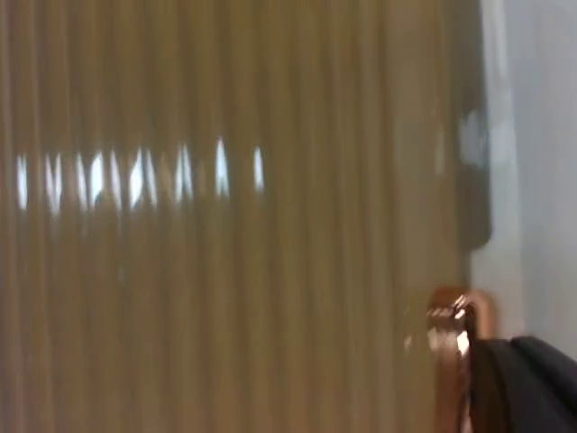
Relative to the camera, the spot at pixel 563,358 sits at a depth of 10.7 cm.
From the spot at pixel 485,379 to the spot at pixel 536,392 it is 1.7 cm.
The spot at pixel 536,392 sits 9.3 cm from the camera.
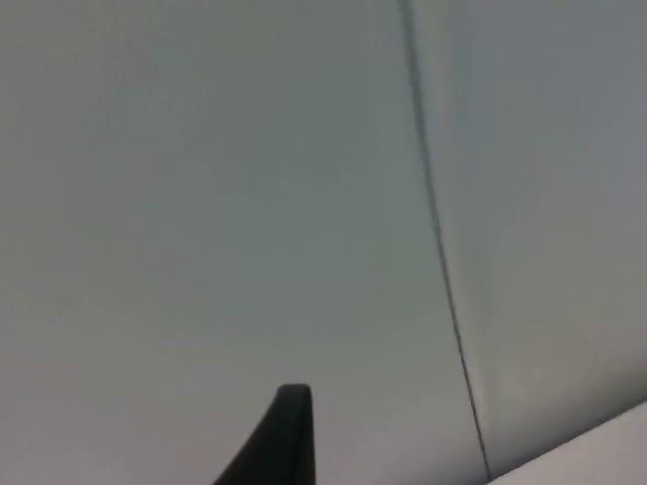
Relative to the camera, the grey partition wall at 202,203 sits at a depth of 34.4 cm.
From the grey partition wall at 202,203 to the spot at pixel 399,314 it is 17.2 cm.
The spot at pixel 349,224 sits 38.5 cm from the camera.
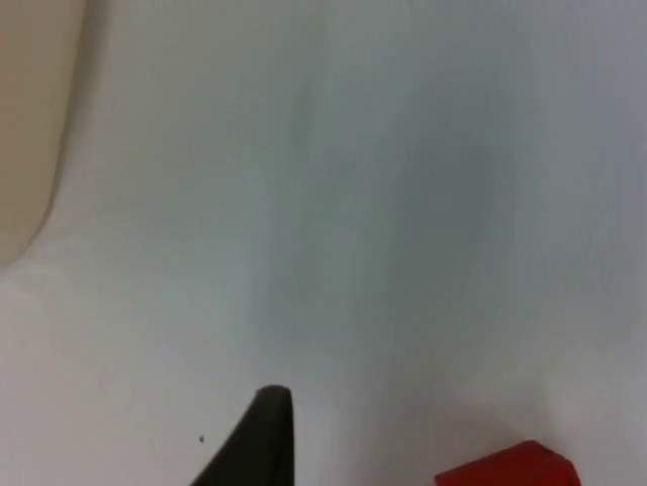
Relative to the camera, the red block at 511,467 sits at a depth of 25.6 cm.
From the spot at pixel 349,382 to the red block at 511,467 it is 8.0 cm.
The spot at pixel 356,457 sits 28.9 cm from the camera.
